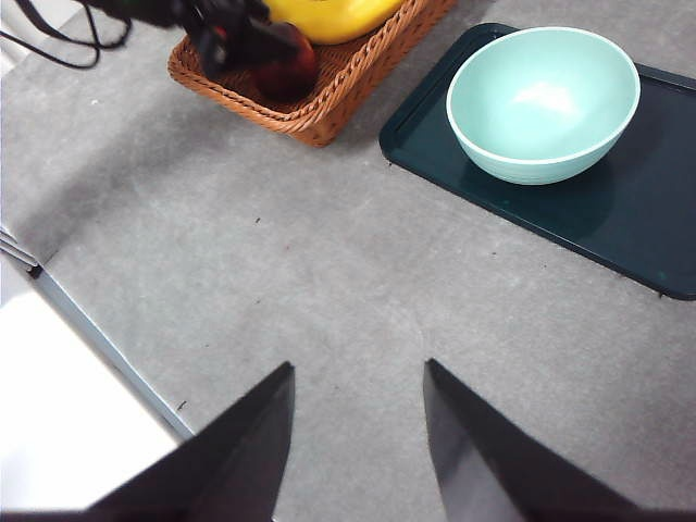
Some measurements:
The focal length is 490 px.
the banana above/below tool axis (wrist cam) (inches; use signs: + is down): -4
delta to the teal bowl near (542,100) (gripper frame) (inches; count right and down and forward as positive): [+6, -2, +11]
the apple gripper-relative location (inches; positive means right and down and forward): [-2, -3, +14]
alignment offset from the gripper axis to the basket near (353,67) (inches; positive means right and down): [+0, -3]
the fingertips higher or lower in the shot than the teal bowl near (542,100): lower
